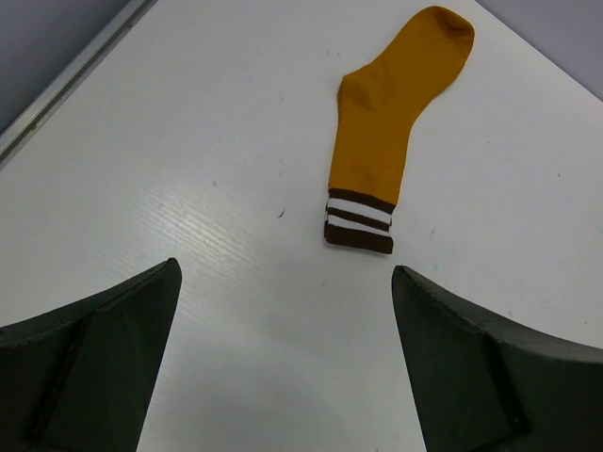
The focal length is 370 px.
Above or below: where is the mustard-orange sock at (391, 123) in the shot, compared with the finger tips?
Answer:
Above.
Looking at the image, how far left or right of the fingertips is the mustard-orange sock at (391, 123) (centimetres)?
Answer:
Right by 10.1 centimetres.
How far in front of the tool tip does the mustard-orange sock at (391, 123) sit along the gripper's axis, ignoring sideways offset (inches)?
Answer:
10.3 inches.
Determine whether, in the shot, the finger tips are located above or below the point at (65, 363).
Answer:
Above.
